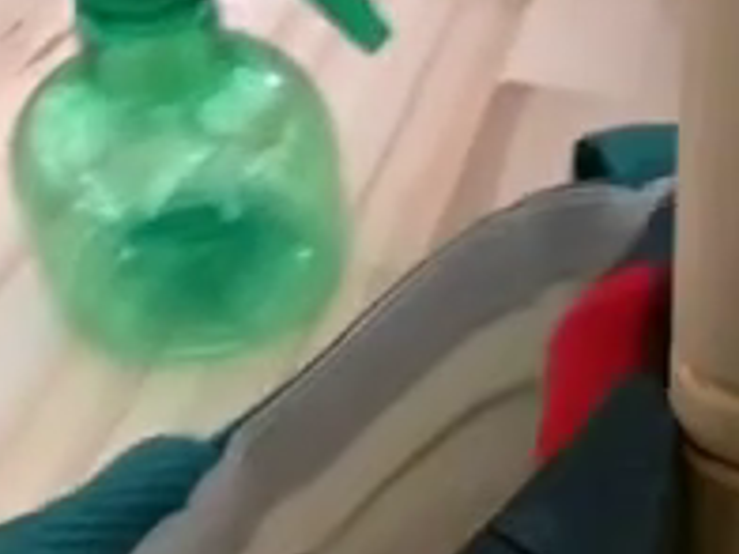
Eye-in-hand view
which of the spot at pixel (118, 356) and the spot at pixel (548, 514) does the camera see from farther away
That's the spot at pixel (118, 356).
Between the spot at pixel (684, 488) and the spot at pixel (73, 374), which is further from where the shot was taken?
The spot at pixel (73, 374), it's more distant.
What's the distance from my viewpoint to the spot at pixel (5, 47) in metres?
Maybe 0.482 meters.
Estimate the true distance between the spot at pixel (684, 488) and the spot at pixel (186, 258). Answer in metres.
Looks like 0.259 meters.
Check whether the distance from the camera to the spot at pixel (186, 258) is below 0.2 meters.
no
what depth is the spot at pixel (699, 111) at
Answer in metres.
0.084 meters, roughly.
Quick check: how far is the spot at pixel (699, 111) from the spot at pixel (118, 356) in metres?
My estimate is 0.295 meters.
